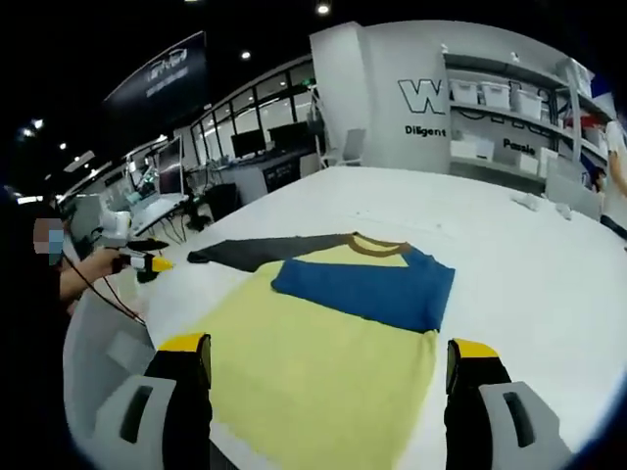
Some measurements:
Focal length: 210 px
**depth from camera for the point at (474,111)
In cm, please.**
About 153.2 centimetres.

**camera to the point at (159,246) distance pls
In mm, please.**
It's about 372 millimetres away.

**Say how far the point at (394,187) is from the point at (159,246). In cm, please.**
About 79.6 centimetres.

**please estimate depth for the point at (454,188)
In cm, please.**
Somewhere near 69.4 centimetres.

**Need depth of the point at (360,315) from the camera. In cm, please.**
28.8 centimetres or so.

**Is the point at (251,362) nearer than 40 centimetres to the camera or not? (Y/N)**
Y

